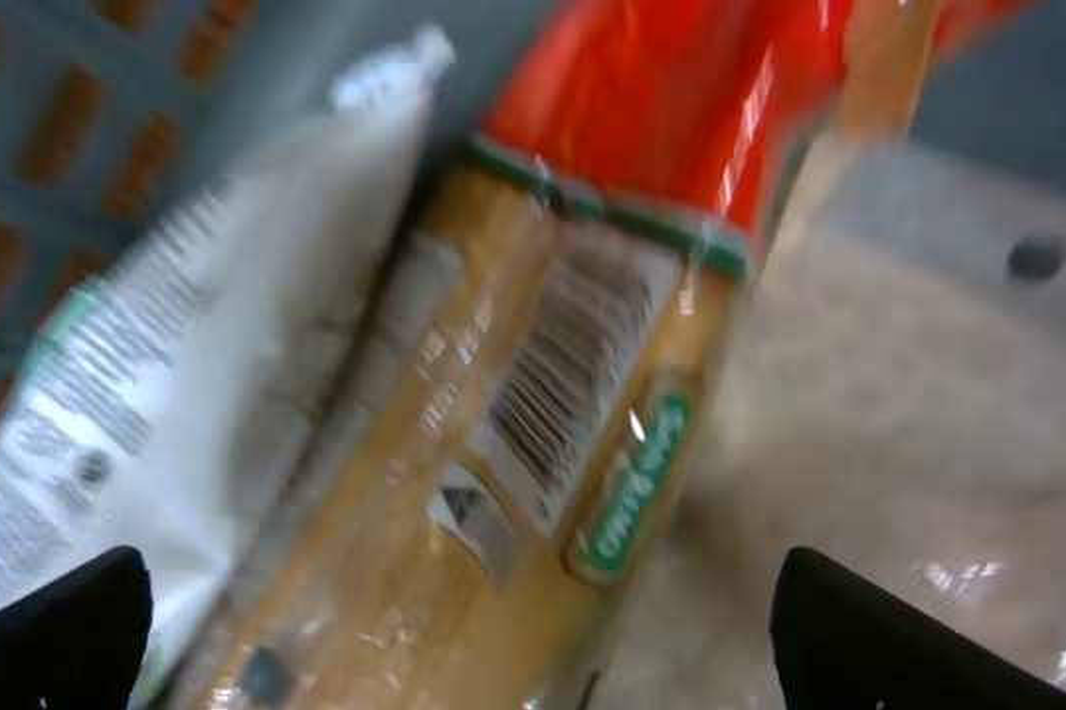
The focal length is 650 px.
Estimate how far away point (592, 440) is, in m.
0.10
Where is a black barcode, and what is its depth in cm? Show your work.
Position in the image: (574, 362)
Edges: (526, 467), (618, 261)
Size in the image = √((618 − 526)² + (467 − 261)²) = 226 px
Physical size ≈ 3.7 cm
Distance from the camera = focal length × physical size ÷ size in the image = 650 × 3.7 ÷ 226 = 10.6 cm
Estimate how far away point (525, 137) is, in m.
0.12
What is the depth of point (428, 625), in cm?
11.2
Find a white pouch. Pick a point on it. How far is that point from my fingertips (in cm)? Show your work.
Where the fingertips would meet: at (446, 586), depth ≈ 9.5 cm
White pouch: at (157, 426), depth ≈ 12.3 cm
Forward = object depth − fingertip depth = 12.3 − 9.5 = 2.8 cm
Right of the fingertips ≈ -5.6 cm
Down from the fingertips ≈ -2.1 cm
Total distance = √(forward² + right² + down²) = √(2.8² + (-5.6)² + (-2.1)²) = 6.6 cm
